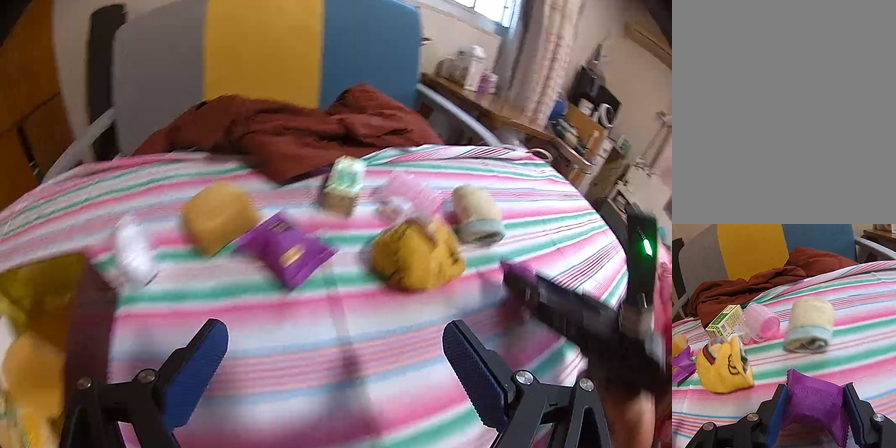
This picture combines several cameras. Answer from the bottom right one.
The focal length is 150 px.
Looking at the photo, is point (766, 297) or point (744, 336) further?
point (766, 297)

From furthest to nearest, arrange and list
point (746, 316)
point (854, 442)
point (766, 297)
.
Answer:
point (766, 297), point (746, 316), point (854, 442)

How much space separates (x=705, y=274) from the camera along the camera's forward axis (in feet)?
2.813

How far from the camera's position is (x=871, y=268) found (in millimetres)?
287

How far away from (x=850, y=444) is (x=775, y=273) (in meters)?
0.323

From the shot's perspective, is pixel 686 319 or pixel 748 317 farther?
pixel 686 319

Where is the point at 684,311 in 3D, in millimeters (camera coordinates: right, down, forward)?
(-762, -189, 976)

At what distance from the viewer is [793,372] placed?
13.0cm

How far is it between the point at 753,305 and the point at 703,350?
0.110 meters

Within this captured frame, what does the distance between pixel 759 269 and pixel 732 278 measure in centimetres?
17.6

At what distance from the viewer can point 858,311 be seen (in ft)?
0.693

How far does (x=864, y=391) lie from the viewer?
124mm

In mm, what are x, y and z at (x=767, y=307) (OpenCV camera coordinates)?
(-32, -55, 294)

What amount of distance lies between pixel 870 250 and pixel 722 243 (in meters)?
0.800

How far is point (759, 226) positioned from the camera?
0.692m

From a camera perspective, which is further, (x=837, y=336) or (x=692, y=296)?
(x=692, y=296)

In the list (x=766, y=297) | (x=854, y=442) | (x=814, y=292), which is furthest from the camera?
(x=766, y=297)

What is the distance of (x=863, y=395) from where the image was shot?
0.399 ft

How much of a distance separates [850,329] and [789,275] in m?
0.196

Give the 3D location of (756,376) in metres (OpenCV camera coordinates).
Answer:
(-0.034, 0.048, 0.179)

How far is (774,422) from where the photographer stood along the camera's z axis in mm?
78

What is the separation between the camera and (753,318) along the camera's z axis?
0.727ft

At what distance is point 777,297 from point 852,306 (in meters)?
0.155
